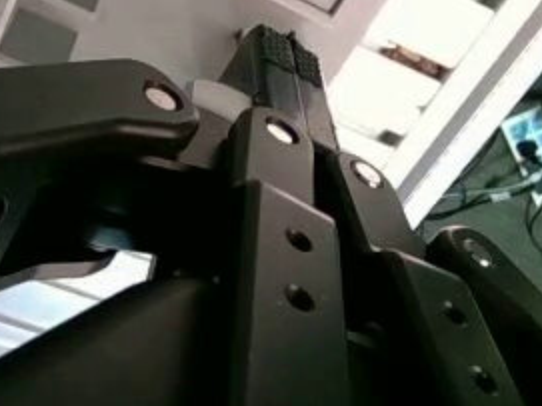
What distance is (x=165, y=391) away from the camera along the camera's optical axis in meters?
0.08

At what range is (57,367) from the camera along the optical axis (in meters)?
0.07

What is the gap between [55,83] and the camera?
0.10 m

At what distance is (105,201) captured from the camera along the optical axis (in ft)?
0.36

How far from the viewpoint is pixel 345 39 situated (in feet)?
1.10

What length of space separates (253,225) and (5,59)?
0.23 m

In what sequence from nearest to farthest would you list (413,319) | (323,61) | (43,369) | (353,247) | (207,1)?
(43,369) < (413,319) < (353,247) < (207,1) < (323,61)

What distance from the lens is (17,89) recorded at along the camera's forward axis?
0.10 m

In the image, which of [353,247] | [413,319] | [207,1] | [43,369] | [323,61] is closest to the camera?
[43,369]

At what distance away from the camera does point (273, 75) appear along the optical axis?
16.4cm

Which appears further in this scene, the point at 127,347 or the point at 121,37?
the point at 121,37

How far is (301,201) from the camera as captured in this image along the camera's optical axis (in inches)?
4.20

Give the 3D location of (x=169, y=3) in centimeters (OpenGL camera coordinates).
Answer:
(-4.2, 8.3, -32.0)

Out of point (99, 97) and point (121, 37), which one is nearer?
point (99, 97)

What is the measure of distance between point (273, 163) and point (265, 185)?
0.042ft

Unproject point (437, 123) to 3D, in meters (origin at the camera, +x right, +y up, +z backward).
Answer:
(0.077, 0.038, -0.373)

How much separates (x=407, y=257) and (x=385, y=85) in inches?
10.31

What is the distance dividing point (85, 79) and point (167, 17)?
0.23 meters

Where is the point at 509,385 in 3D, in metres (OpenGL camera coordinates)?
(0.026, -0.020, -0.091)

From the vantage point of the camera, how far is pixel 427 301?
9.8 cm

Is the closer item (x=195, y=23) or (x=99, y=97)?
(x=99, y=97)

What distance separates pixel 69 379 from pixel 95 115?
0.134ft

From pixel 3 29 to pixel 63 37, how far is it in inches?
1.53
